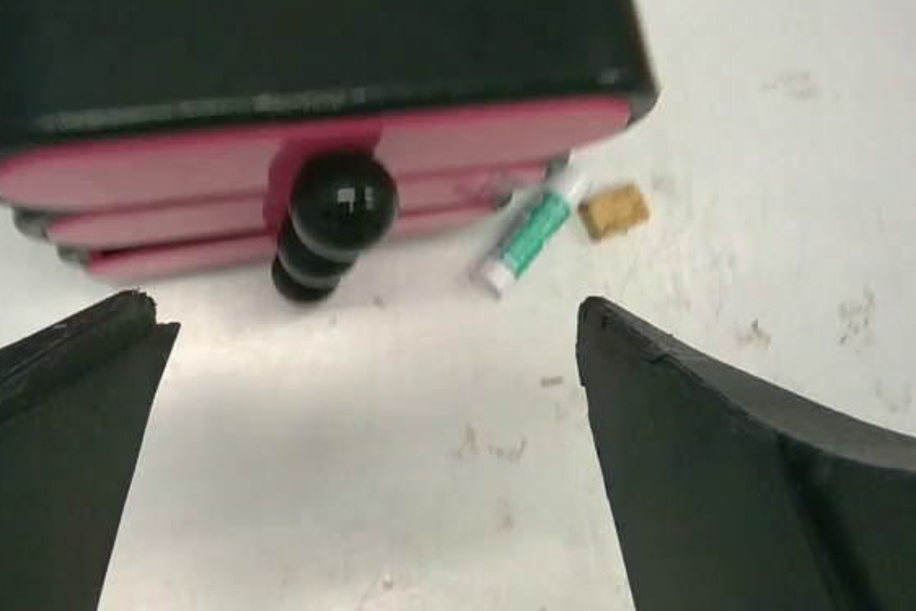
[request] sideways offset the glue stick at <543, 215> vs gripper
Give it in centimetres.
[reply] right: 8.1 centimetres
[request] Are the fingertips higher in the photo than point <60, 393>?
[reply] yes
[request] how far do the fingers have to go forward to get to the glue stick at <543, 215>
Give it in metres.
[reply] 0.150 metres
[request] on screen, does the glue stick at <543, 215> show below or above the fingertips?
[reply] above
